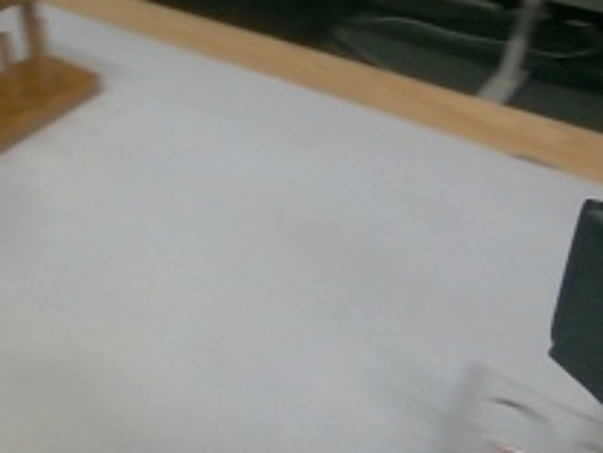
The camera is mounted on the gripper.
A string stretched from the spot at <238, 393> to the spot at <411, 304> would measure 4in.
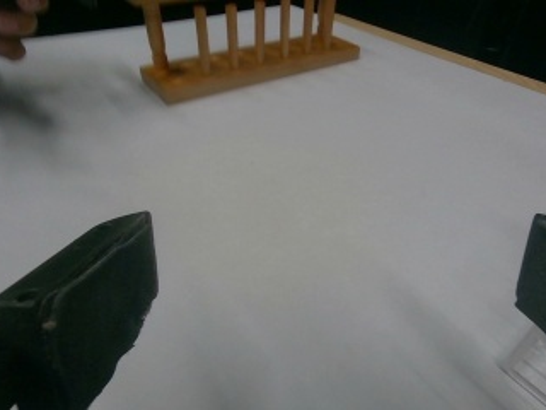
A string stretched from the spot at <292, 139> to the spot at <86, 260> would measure 10in.
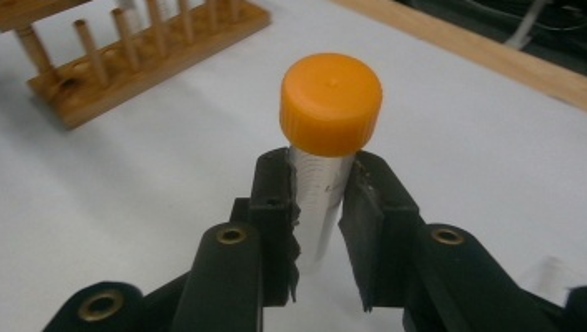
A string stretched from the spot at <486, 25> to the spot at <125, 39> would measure 69in.
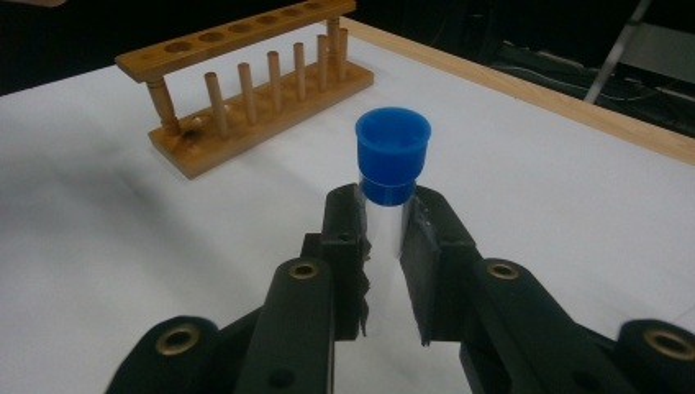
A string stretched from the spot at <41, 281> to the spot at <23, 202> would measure 3in.
